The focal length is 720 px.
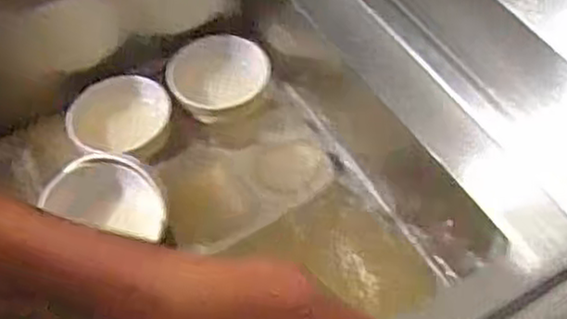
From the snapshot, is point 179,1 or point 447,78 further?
point 179,1

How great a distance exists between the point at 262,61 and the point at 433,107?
26.8 centimetres

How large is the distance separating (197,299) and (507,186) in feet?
1.191

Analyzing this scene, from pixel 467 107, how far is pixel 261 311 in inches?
14.58

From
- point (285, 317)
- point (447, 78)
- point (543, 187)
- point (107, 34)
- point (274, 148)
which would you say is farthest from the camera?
point (107, 34)

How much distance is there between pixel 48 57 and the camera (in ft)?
2.823

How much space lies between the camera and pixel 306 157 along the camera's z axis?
2.584 feet

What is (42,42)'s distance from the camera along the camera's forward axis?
0.855 metres

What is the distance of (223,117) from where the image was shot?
80.4 cm

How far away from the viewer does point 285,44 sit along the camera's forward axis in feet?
2.776

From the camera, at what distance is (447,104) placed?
2.149 feet

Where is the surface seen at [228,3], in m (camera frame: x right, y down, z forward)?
(-0.064, -0.181, 0.839)

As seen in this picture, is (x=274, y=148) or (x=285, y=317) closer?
(x=285, y=317)

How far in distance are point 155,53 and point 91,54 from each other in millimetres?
75

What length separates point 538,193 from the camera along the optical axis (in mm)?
599

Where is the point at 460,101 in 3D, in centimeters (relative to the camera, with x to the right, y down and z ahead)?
(16.1, -5.3, 65.2)

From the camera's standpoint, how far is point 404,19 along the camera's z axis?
26.78 inches

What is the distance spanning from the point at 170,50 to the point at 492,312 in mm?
528

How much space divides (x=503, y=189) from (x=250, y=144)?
0.287 metres

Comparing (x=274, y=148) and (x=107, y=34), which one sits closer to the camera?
(x=274, y=148)

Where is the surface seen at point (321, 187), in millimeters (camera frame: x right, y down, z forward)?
(41, 30, 765)

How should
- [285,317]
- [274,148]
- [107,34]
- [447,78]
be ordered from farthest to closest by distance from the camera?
1. [107,34]
2. [274,148]
3. [447,78]
4. [285,317]

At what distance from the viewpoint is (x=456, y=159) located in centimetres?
65.5
